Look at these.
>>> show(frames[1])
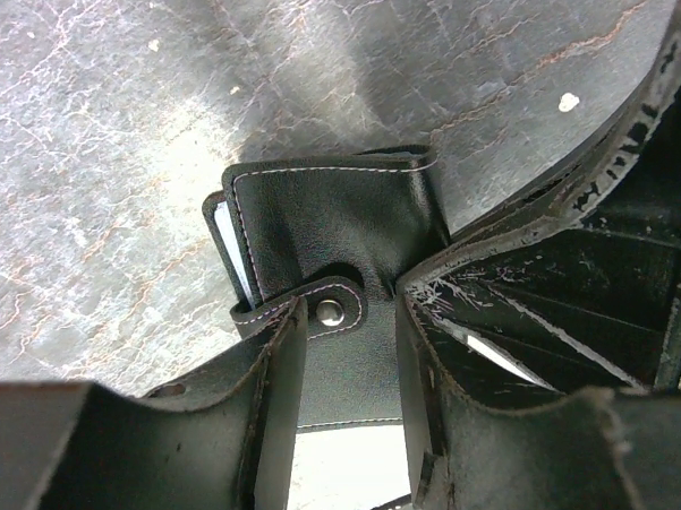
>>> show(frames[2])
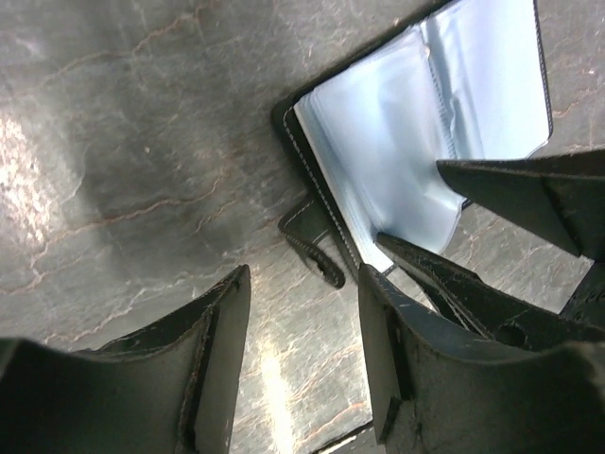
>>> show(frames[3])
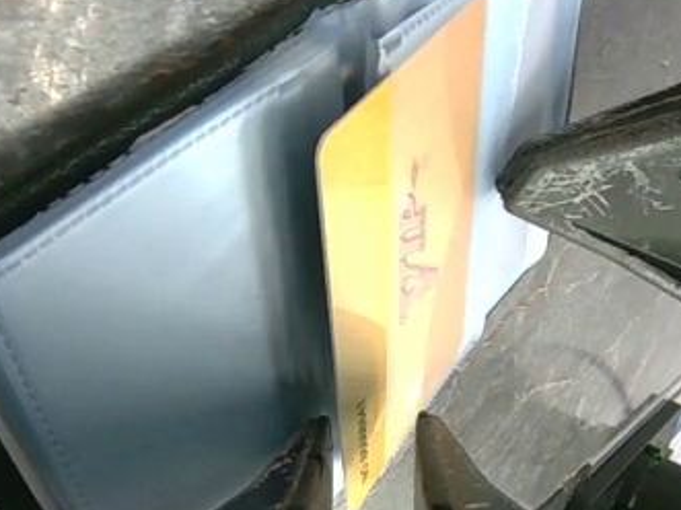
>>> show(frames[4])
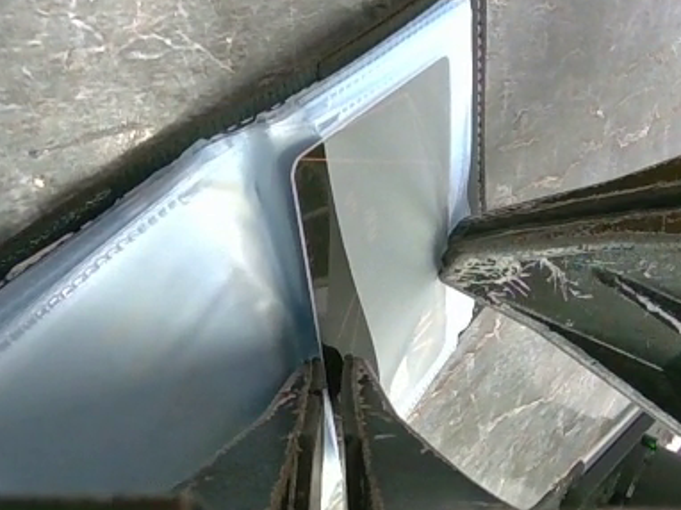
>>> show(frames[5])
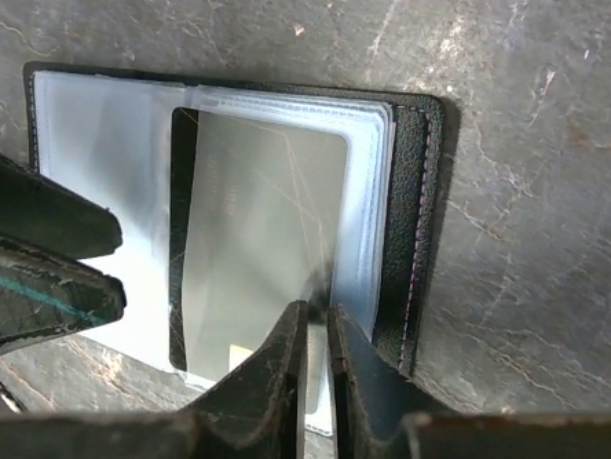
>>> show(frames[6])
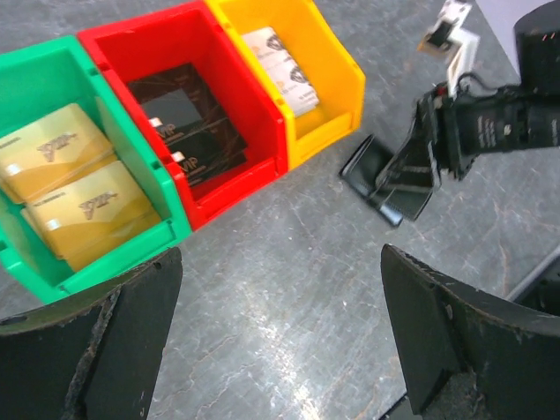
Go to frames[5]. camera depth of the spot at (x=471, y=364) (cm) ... 14
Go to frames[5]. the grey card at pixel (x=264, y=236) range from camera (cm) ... 15
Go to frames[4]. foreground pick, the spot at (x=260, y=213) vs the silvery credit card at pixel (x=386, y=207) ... spot at (x=260, y=213)
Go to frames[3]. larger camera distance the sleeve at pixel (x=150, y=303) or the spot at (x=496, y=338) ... spot at (x=496, y=338)
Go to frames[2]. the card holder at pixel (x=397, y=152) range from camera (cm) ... 17
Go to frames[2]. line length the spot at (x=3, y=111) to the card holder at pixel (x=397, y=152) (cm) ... 14
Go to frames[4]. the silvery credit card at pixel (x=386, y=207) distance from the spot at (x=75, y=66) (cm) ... 7
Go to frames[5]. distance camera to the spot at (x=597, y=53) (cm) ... 11
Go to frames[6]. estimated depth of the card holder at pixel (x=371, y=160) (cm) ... 44
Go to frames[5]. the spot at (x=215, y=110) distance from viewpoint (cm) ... 15
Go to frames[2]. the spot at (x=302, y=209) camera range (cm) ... 16
